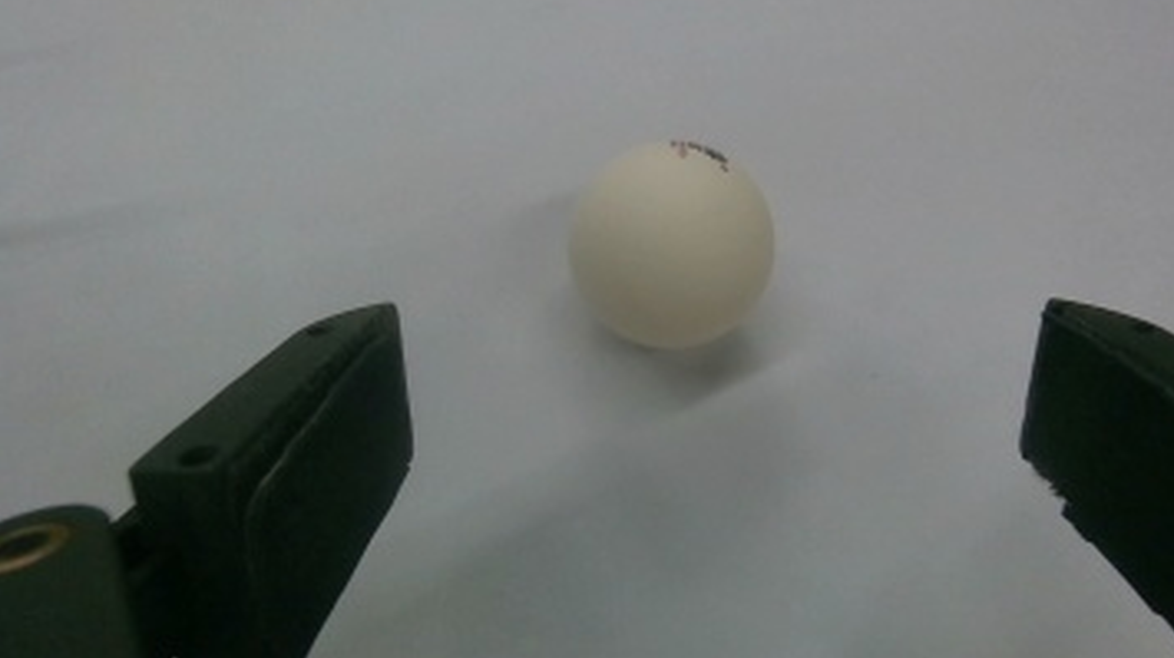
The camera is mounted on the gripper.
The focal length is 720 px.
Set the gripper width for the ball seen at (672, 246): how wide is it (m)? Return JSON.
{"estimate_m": 0.037}
